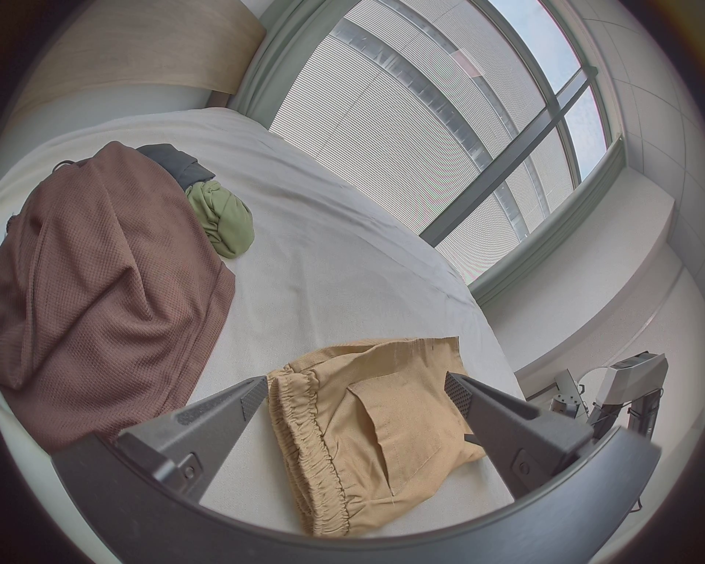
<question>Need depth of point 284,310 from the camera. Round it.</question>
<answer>Approx. 0.24 metres</answer>
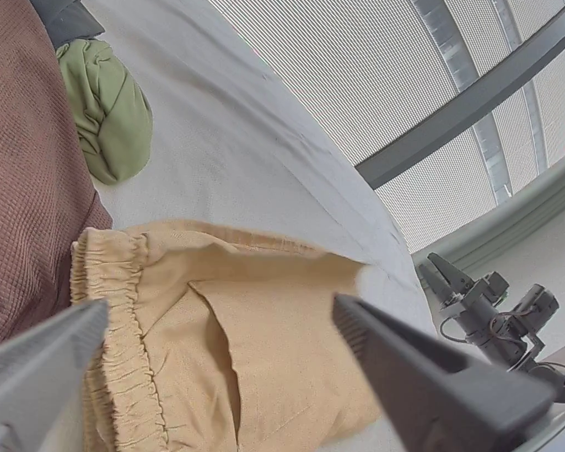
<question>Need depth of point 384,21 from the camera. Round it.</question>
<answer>Approx. 1.01 metres</answer>
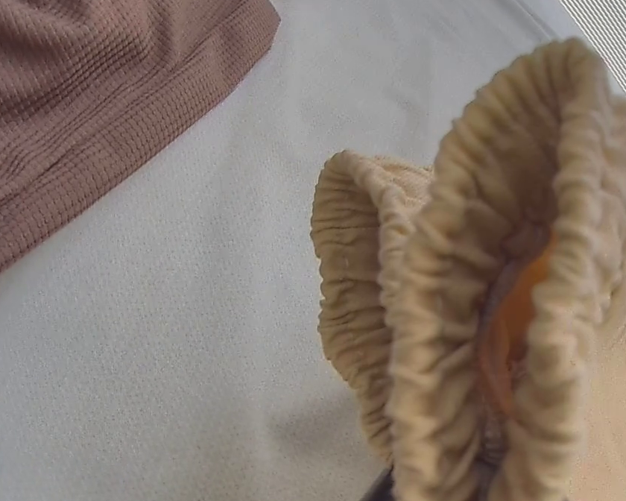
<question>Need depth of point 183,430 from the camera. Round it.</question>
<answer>Approx. 0.11 metres</answer>
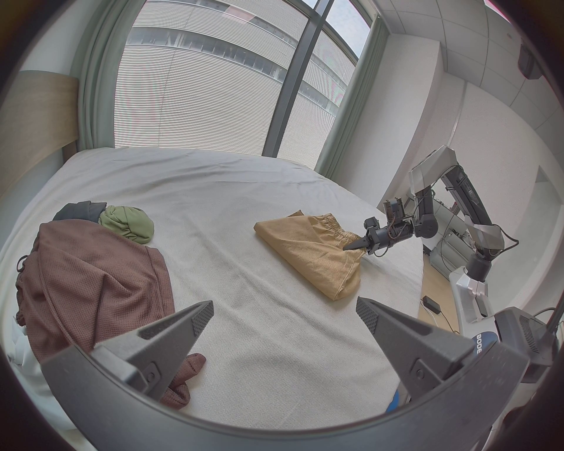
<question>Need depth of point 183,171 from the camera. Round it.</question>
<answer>Approx. 0.54 metres</answer>
